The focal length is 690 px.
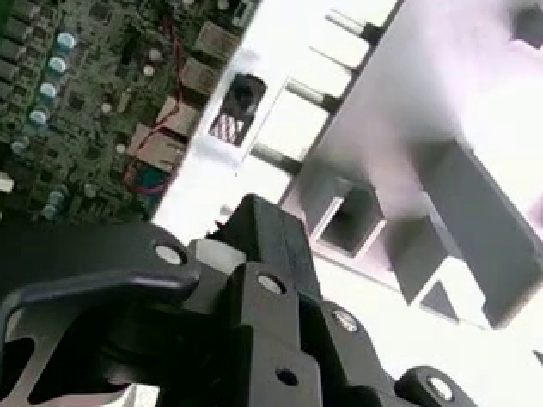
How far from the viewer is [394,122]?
37.1cm

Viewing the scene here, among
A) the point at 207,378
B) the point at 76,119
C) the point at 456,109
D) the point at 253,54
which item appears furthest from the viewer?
the point at 456,109

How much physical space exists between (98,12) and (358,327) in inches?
9.59

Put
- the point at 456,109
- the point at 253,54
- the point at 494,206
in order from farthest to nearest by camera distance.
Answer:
the point at 456,109, the point at 494,206, the point at 253,54

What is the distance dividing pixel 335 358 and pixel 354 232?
0.834ft

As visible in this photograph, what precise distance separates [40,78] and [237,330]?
26.8 centimetres

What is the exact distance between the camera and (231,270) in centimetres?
13.0

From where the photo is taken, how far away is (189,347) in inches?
4.31

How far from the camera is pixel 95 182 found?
358mm

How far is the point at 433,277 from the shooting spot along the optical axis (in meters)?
0.37

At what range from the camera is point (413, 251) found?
393mm

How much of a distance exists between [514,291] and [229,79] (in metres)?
0.14

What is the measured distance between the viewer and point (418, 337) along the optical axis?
44.1 cm

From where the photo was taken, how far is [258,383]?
8.6 centimetres

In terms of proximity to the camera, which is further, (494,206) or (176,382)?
(494,206)

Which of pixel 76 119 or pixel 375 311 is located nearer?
pixel 76 119

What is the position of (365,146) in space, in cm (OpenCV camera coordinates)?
(4.9, -2.9, 37.6)

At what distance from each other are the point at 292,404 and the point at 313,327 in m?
0.04

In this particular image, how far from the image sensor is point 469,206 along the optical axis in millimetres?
333

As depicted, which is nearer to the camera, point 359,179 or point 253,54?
point 253,54

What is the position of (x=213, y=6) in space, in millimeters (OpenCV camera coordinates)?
(-27, -89, 320)

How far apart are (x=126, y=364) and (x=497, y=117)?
1.012ft

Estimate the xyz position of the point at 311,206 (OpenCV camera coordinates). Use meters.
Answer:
(0.021, 0.002, 0.371)
